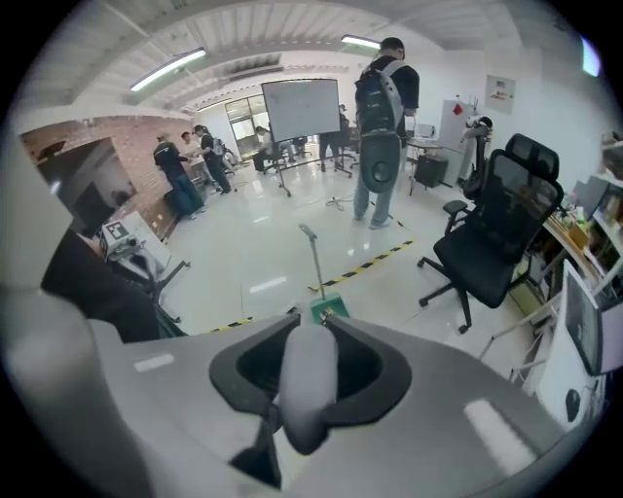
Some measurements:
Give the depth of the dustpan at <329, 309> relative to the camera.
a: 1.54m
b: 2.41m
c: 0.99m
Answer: c
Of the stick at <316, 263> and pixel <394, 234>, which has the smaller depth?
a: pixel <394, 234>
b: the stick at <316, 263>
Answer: b
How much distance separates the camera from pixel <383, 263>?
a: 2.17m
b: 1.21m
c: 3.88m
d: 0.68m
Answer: b
